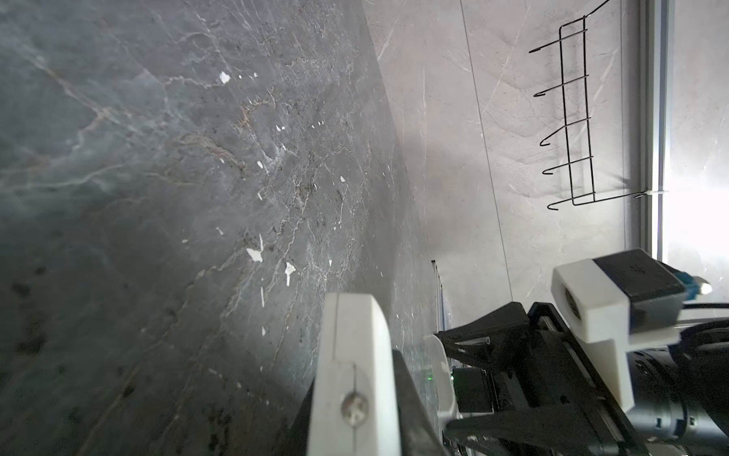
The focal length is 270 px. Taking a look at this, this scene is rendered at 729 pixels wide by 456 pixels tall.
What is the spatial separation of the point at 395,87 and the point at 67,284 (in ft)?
2.08

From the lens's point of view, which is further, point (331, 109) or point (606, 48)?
point (606, 48)

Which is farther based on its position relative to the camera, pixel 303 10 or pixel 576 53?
pixel 576 53

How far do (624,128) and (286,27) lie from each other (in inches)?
26.93

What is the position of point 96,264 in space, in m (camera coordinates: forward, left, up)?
(0.068, 0.067, -0.008)

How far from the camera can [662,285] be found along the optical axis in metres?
0.13

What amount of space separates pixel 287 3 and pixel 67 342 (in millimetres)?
228

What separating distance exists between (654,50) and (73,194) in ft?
2.48

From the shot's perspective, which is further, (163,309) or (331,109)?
(331,109)

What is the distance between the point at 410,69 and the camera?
58.1 centimetres

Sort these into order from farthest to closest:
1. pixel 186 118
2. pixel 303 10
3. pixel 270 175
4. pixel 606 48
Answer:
pixel 606 48
pixel 303 10
pixel 270 175
pixel 186 118

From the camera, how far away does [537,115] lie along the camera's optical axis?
56.8 centimetres

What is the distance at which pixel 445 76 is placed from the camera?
1.892ft

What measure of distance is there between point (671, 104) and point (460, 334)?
2.072 feet

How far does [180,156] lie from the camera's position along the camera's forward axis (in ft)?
0.31

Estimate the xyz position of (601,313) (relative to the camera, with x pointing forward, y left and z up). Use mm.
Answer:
(137, -117, -39)

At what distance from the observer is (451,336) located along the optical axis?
22.2 cm

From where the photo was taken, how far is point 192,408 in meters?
0.08

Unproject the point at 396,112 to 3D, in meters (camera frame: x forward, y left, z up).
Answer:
(0.622, -0.075, 0.252)

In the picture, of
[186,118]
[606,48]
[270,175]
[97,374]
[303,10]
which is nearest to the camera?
[97,374]

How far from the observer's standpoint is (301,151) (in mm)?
175

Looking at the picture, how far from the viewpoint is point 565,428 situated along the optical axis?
0.532 feet

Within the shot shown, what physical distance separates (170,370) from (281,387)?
0.05m
